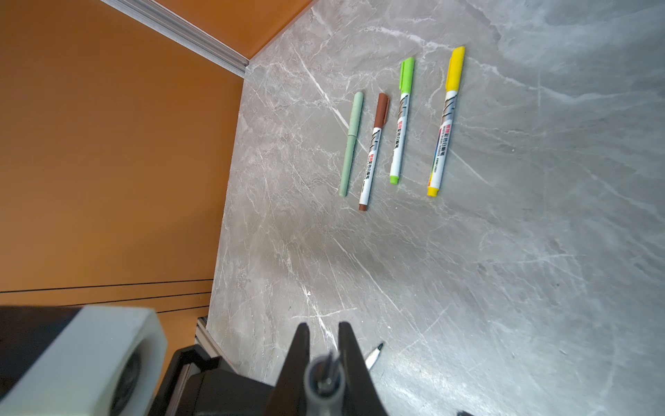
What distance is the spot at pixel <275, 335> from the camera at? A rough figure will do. 402 millimeters
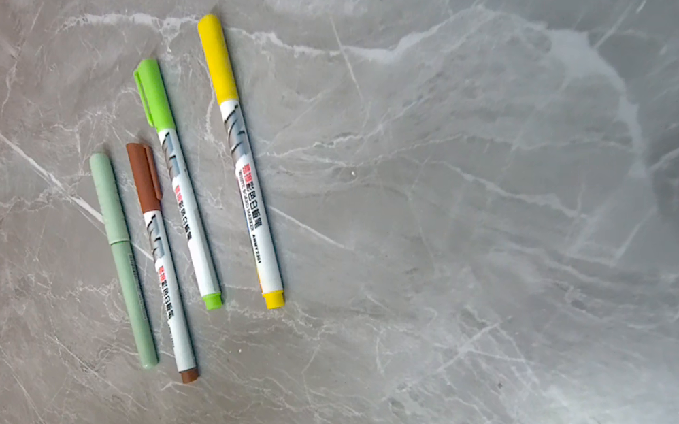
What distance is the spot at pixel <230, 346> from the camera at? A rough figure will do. 254 millimeters
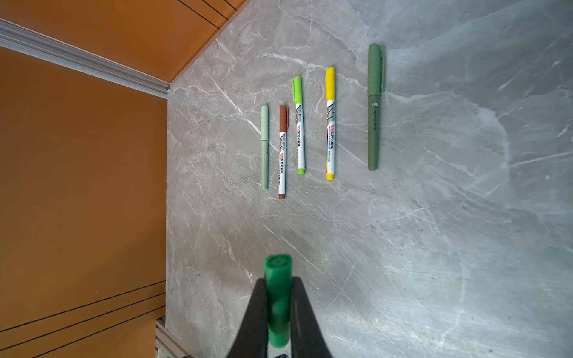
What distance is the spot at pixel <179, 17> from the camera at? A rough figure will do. 489 millimeters
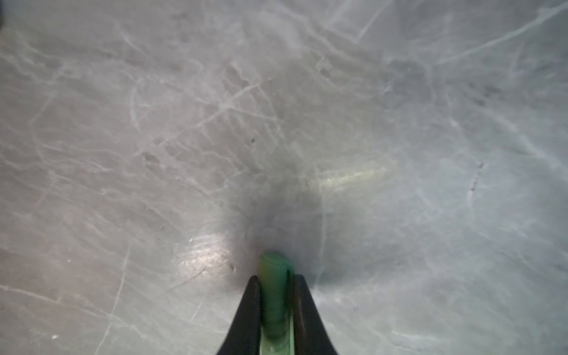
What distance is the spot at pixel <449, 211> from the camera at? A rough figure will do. 95 millimeters
